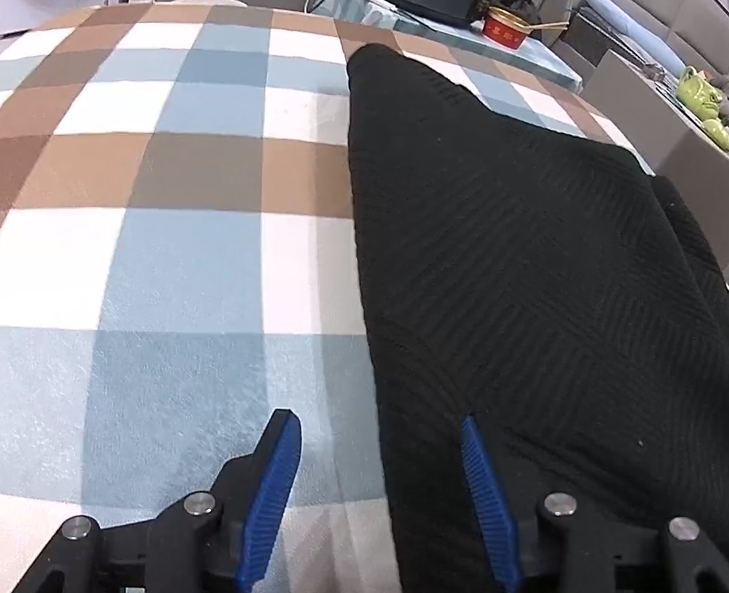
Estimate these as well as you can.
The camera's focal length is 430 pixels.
Which object, the checked counter seen at (114, 263) or the spot at (558, 44), has more distance to the camera? Tell me briefly. Not visible? Then just say "skip".
Answer: The spot at (558, 44).
Which lies at the greater depth: the spot at (512, 503) or the spot at (708, 73)? Tell me briefly.
Answer: the spot at (708, 73)
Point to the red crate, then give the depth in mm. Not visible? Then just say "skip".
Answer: skip
dist the spot at (596, 472) to the spot at (220, 528)? Tell me briefly.
Answer: Somewhere around 137 mm.
